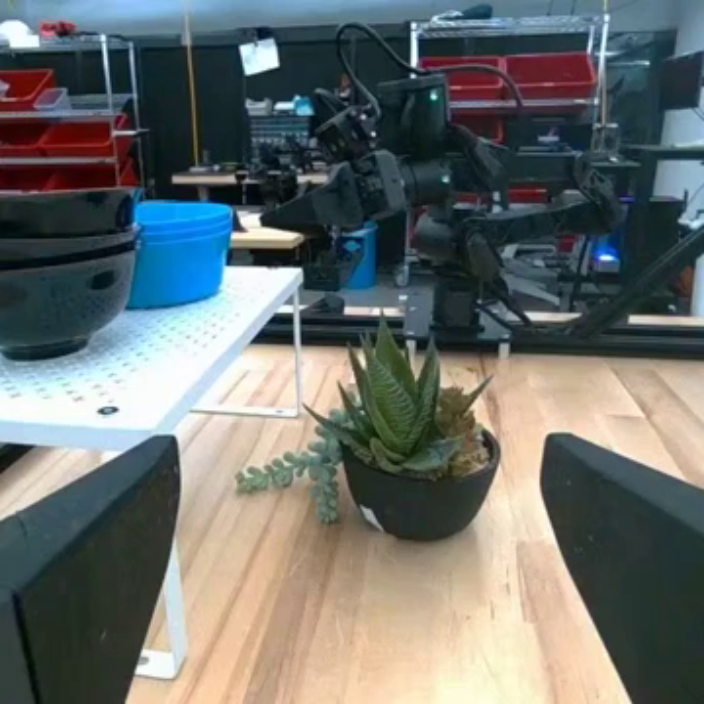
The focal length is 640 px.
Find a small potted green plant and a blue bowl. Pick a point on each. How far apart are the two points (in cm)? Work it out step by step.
Small potted green plant: pixel (415, 450), depth ~ 37.9 cm
Blue bowl: pixel (180, 264), depth ~ 44.4 cm
Difference in the image plane ~ 19.5 cm
Depth difference = 44.4 - 37.9 = 6.5 cm
Straight-line distance = sqrt(difference in the image plane**2 + depth difference**2) = sqrt(19.5**2 + 6.5**2) = 20.6 cm
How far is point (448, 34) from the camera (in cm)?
416.1
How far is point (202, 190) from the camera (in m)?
3.609
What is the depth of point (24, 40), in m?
4.415
